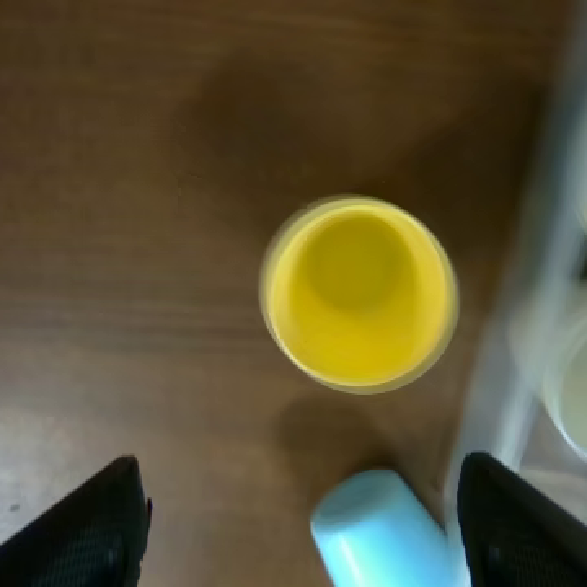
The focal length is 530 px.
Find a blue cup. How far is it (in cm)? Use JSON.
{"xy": [380, 540], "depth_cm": 27.6}
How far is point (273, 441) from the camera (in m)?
0.322
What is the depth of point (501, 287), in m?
0.292
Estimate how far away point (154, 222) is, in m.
0.300
